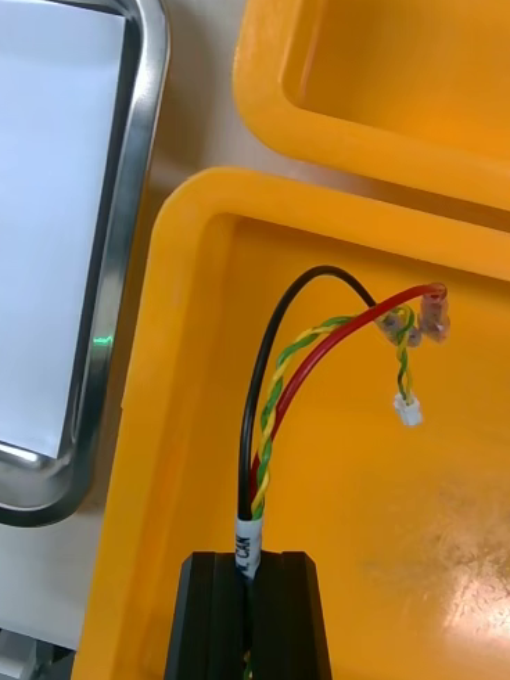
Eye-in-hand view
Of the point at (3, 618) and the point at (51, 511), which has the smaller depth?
The point at (51, 511) is nearer the lens.
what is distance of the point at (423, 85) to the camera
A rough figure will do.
Its depth is about 22 cm.
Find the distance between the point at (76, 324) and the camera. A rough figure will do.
Maybe 26 cm.
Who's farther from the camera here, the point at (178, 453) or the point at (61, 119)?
That's the point at (178, 453).
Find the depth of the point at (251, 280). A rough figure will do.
Roughly 25 cm.
